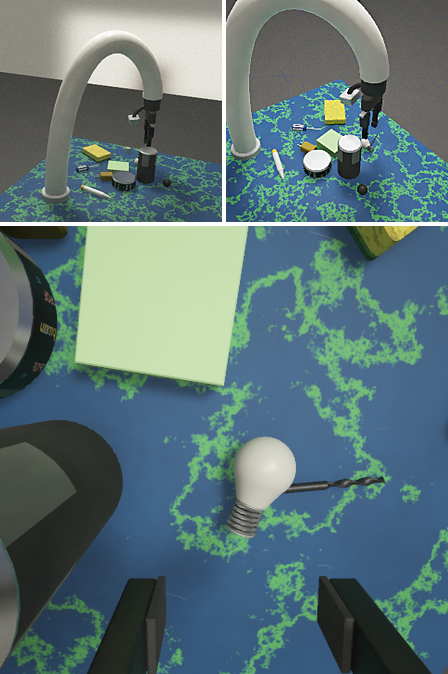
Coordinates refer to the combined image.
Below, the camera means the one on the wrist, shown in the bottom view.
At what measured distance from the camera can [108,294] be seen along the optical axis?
156mm

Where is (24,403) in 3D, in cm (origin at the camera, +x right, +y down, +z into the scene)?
(-10.8, -2.5, 18.5)

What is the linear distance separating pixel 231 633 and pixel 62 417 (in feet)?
0.531

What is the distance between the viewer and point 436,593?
8.68 inches

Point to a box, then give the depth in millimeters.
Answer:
(160, 300), 158 millimeters

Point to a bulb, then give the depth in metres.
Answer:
(258,482), 0.170 metres

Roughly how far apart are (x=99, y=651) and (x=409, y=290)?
21.4cm

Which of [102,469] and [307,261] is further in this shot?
[307,261]

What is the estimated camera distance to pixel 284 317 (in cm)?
18.9

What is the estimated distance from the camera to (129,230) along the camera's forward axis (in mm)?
153

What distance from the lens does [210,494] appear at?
0.201m

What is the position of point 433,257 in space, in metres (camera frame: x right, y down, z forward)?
(0.110, -0.101, 0.190)

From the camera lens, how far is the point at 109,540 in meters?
0.200

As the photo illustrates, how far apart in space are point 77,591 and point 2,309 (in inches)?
6.08

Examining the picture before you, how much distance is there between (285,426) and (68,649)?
18.6cm

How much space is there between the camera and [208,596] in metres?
0.210

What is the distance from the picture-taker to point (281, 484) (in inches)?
6.75
